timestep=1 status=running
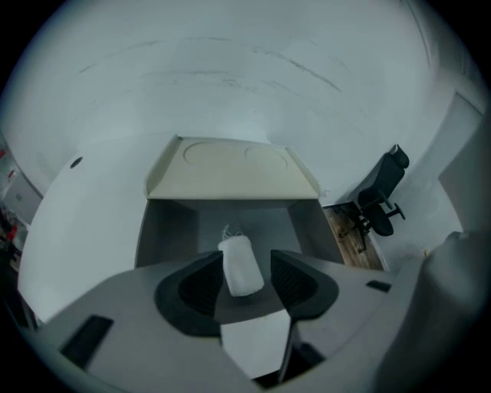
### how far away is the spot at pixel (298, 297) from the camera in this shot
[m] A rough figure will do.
It's 0.05 m away.

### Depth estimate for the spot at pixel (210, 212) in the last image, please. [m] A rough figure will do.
Somewhere near 0.17 m.

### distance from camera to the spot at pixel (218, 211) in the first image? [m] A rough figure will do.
About 0.17 m.

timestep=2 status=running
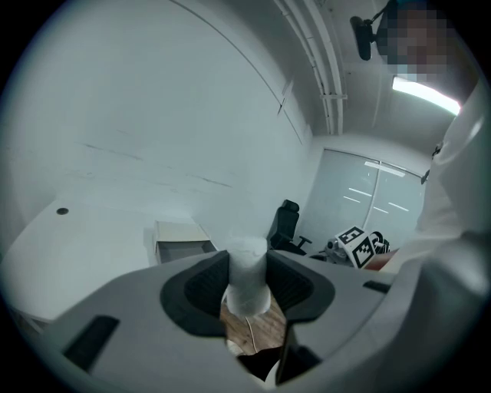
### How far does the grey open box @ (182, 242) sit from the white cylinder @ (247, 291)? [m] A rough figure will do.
It's about 0.41 m.

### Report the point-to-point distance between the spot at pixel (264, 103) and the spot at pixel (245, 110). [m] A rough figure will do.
Around 0.27 m, point to point.

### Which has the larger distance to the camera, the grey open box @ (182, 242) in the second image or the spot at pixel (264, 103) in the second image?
the spot at pixel (264, 103) in the second image

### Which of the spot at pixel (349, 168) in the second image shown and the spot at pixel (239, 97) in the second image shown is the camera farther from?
The spot at pixel (349, 168) in the second image shown is further away.

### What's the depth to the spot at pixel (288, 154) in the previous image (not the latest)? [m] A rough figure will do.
It's 0.22 m away.

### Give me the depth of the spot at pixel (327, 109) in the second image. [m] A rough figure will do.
I'd say 1.23 m.

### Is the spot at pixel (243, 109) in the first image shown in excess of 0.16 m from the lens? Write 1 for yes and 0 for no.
1

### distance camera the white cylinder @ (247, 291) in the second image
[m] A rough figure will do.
The white cylinder @ (247, 291) in the second image sits about 0.08 m away.

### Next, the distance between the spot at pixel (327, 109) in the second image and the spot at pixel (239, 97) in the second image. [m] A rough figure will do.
Best guess: 1.44 m.

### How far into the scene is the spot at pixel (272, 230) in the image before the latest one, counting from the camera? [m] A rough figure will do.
Around 0.18 m.

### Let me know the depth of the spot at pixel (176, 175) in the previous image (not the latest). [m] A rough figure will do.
Roughly 0.12 m.

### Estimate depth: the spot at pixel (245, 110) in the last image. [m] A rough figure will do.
Somewhere near 0.77 m.

